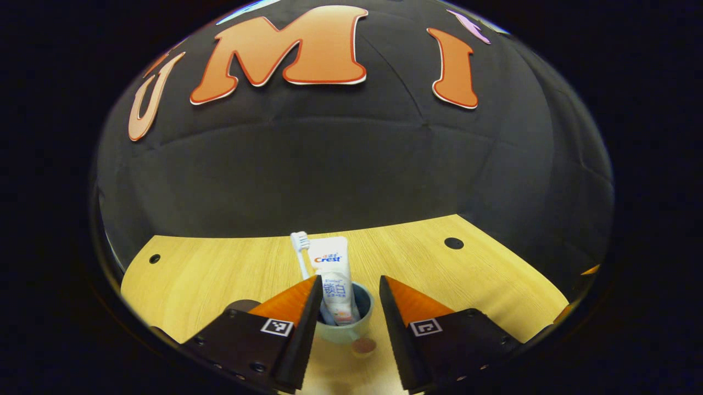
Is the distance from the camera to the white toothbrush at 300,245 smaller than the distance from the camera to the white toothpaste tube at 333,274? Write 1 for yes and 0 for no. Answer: 0
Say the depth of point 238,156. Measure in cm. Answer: It's roughly 32.2 centimetres from the lens.
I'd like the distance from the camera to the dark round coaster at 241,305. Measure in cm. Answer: It's 22.9 centimetres away.
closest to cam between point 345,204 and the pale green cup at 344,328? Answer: The pale green cup at 344,328 is closest.
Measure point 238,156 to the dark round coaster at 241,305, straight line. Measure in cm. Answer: About 35.2 centimetres.
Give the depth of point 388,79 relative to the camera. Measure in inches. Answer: I'd say 11.3 inches.
